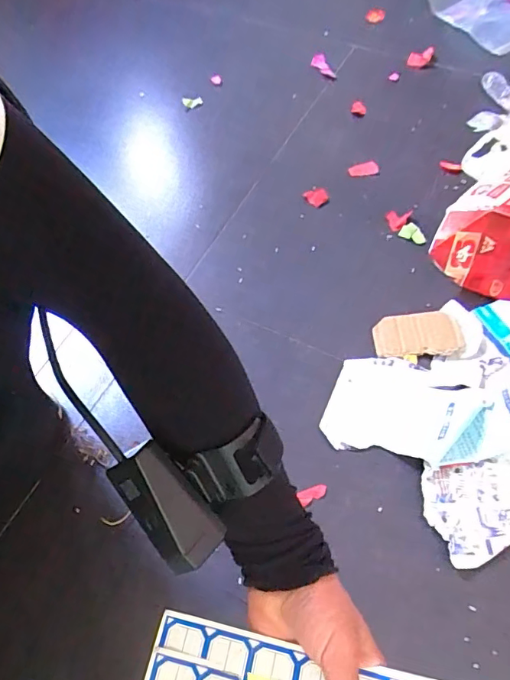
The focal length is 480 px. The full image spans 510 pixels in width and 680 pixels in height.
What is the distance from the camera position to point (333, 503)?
1.580ft

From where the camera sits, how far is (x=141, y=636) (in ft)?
1.391

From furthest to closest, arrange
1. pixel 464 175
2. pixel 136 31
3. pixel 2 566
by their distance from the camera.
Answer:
pixel 136 31 → pixel 464 175 → pixel 2 566

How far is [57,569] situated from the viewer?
1.487 feet

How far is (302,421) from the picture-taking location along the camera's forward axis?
1.744 ft

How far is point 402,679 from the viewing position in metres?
0.251

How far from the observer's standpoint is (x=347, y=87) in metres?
0.885

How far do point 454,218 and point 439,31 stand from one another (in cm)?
51.2

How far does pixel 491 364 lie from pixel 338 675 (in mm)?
412

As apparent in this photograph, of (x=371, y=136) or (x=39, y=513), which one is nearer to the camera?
(x=39, y=513)

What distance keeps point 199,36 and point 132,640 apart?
997mm

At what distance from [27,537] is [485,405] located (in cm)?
49.9

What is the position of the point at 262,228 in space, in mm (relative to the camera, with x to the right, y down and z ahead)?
(9, -149, 711)

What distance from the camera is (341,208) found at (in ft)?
2.382

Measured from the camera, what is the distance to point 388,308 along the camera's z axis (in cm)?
61.5

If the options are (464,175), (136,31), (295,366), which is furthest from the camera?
(136,31)

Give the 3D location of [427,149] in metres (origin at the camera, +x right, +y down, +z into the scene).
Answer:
(0.262, -0.279, 0.791)

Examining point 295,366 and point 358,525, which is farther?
point 295,366

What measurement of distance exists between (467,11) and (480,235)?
1.892ft

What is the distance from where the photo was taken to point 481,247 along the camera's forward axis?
22.93 inches

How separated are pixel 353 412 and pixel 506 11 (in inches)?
31.97

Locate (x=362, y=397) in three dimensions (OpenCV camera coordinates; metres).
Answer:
(0.121, 0.072, 0.540)

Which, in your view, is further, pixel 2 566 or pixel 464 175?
pixel 464 175
